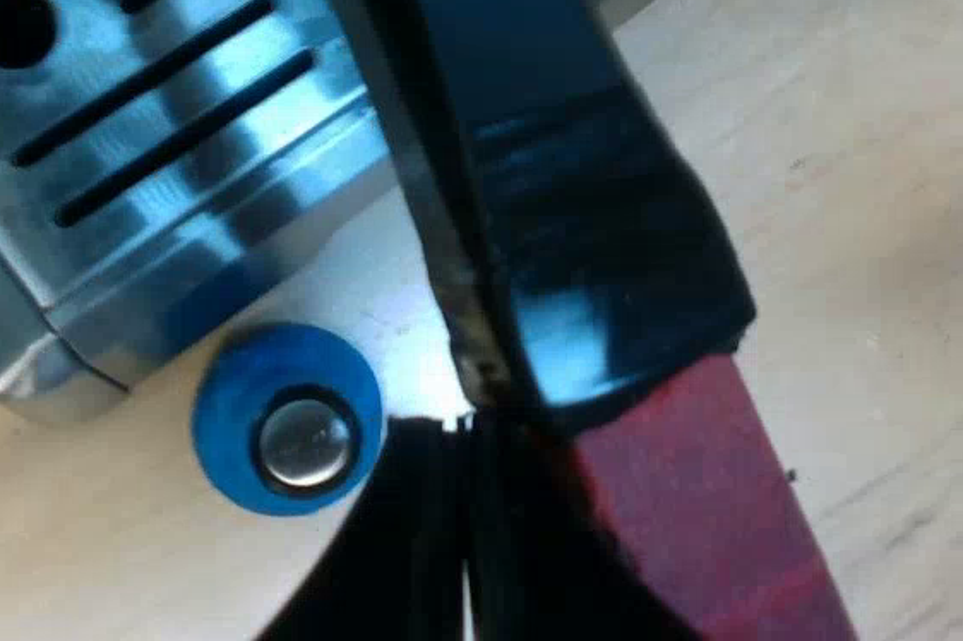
depth order the counter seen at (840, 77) vs the blue tamper - farther: the counter
the slotted tray depth: 227 mm
the blue tamper measured width: 48 mm
